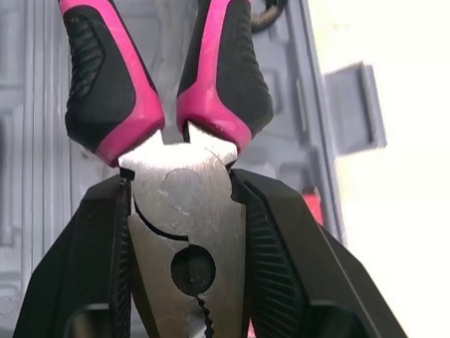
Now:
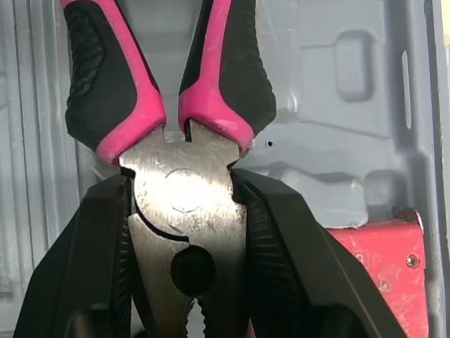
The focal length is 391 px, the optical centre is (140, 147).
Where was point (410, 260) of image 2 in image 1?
hidden
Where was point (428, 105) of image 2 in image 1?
[316, 114]
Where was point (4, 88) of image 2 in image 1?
[21, 95]
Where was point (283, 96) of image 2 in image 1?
hidden
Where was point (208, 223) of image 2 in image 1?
moved
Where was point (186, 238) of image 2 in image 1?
moved
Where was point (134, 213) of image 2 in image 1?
moved
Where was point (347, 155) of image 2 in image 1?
[265, 149]
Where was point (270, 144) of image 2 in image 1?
hidden
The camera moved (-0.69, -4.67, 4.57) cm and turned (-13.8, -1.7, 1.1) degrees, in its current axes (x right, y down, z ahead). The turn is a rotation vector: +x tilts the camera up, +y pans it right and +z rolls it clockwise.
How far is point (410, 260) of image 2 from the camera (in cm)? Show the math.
Same point in image 1: hidden, so can't triangulate
Depth ≈ 12.3 cm
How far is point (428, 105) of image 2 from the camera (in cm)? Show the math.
Same point in image 1: (316, 114)
Lens distortion: too large to triangulate
Depth ≈ 12.8 cm
